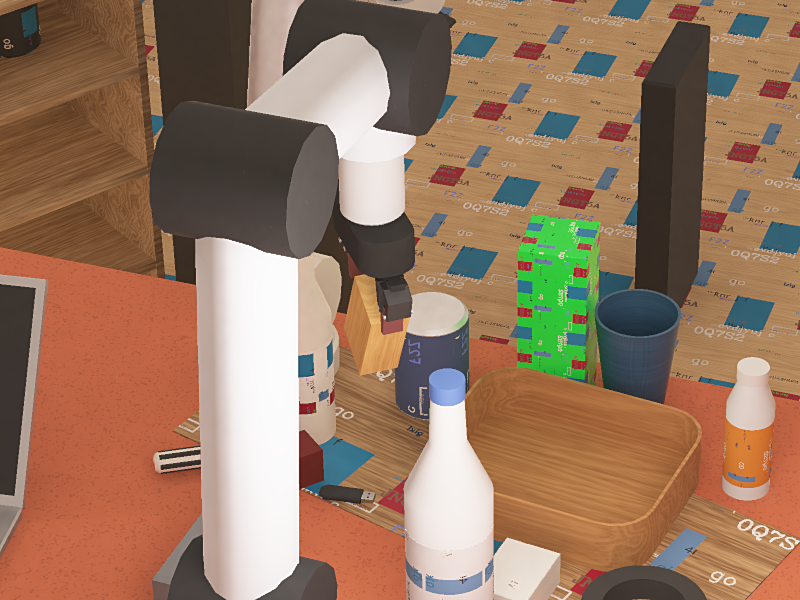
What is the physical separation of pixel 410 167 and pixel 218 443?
2.730 metres

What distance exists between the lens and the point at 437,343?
8.412 feet

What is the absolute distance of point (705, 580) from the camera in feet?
7.918

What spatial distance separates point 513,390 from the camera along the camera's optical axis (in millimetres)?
2614

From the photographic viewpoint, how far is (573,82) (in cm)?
497.4

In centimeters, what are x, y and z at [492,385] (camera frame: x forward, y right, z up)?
(260.3, 9.1, -8.4)

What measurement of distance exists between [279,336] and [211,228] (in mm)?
109

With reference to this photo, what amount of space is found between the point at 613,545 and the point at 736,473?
163mm

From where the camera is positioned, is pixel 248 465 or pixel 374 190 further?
pixel 374 190

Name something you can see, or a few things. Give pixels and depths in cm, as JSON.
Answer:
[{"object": "cup", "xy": [637, 342], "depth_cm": 255.6}, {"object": "block", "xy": [368, 330], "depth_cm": 226.4}]

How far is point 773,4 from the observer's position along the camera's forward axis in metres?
5.213

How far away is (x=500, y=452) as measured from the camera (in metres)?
2.572

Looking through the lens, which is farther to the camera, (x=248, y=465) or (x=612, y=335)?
(x=612, y=335)

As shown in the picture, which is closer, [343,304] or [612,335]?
[612,335]

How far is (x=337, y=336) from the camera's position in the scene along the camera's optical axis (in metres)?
2.689

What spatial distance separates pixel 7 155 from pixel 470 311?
2.938 ft

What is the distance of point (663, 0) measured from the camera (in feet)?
17.179

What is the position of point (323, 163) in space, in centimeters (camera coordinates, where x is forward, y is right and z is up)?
(194.8, -5.6, 10.1)
